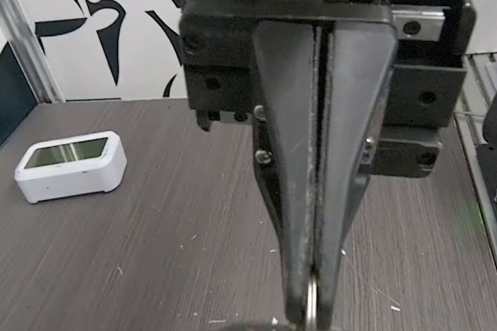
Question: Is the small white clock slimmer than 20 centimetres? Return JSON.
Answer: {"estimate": true}

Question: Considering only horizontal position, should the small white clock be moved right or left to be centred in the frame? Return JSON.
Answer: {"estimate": "right"}

